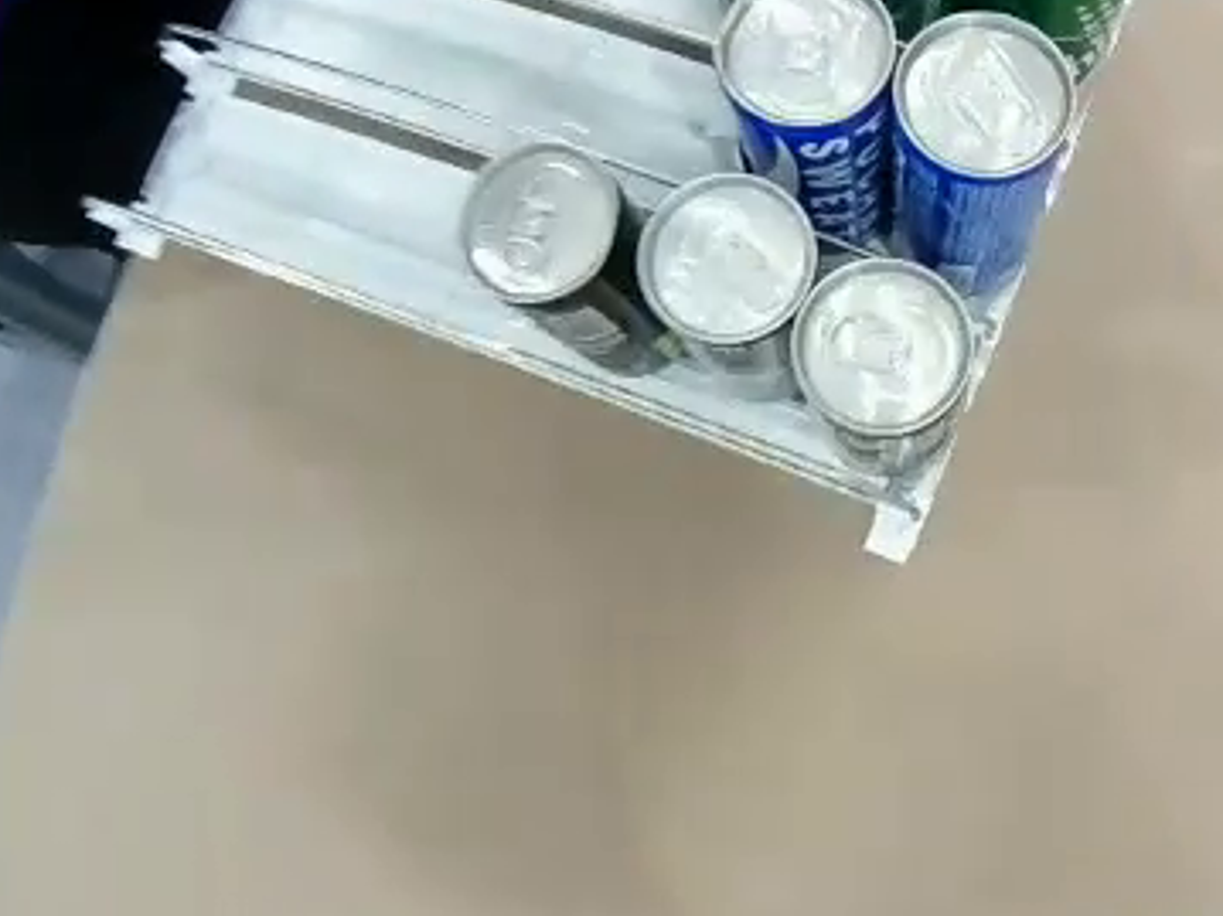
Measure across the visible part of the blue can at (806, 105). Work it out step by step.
Actual size ≈ 4.5 cm
Opposite edges: (732, 104), (889, 108)
Size in pixels = √((889 − 732)² + (108 − 104)²) = 157 px
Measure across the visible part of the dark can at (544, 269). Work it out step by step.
Actual size ≈ 4.8 cm
Opposite edges: (483, 285), (635, 246)
Size in pixels = √((635 − 483)² + (285 − 246)²) = 157 px
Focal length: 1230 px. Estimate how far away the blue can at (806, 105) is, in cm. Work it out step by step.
Depth = focal length × actual size ÷ size in pixels = 1230 × 4.5 ÷ 157 = 35.3 cm
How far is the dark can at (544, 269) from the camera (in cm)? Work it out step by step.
Depth = focal length × actual size ÷ size in pixels = 1230 × 4.8 ÷ 157 = 37.6 cm
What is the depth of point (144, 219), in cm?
47.0
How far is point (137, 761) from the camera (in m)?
0.49
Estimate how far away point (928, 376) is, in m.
0.34
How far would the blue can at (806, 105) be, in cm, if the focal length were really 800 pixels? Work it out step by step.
Depth = focal length × actual size ÷ size in pixels = 800 × 4.5 ÷ 157 = 22.9 cm
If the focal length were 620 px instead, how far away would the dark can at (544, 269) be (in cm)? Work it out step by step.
Depth = focal length × actual size ÷ size in pixels = 620 × 4.8 ÷ 157 = 19.0 cm
